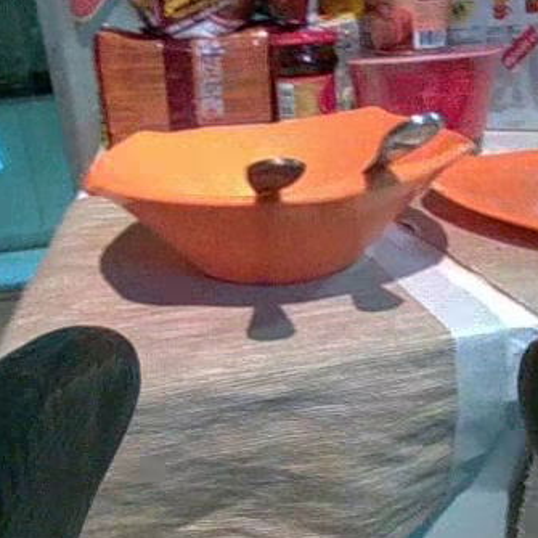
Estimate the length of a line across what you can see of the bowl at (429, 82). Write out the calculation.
Physical span ≈ 11.3 cm
Edge pixels: (349, 64), (488, 95)
Span in pixels = √((488 − 349)² + (95 − 64)²) = 142 px
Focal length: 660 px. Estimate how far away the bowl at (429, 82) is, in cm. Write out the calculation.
Distance from the camera = focal length × physical span / span in pixels = 660 × 11.3 / 142 = 52.5 cm
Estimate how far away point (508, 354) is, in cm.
25.5
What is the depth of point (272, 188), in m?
0.233
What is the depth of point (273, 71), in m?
0.585
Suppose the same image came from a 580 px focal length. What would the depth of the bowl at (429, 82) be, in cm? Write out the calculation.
Distance from the camera = focal length × physical span / span in pixels = 580 × 11.3 / 142 = 46.2 cm
